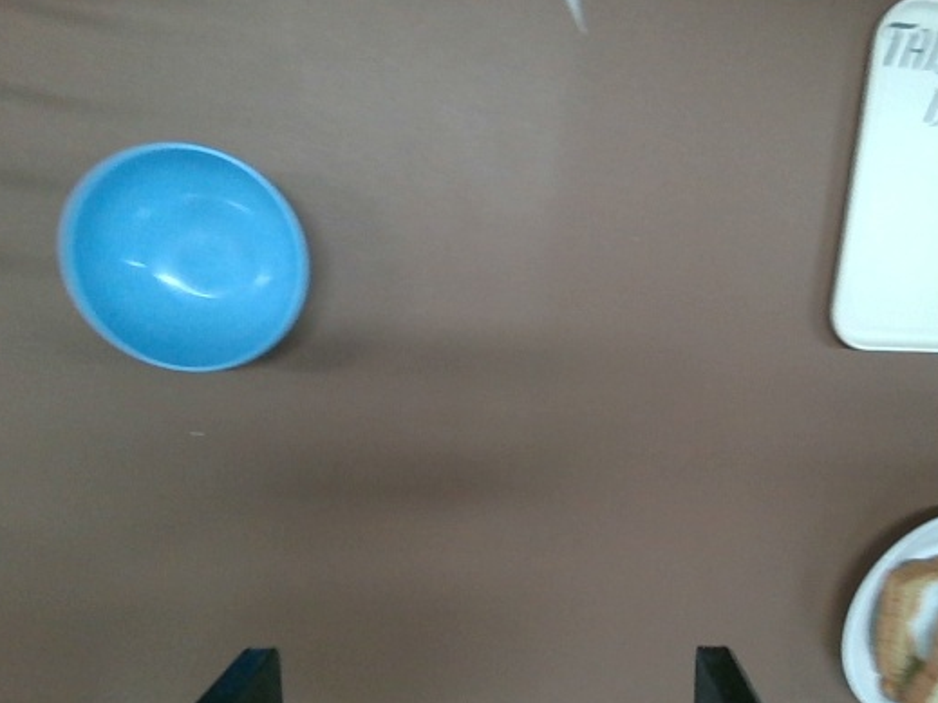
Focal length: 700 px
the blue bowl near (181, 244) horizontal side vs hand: left
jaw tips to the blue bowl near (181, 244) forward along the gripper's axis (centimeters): 29.4
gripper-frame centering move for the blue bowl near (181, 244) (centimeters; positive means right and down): (-21.7, -13.4)
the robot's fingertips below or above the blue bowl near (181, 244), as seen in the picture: below
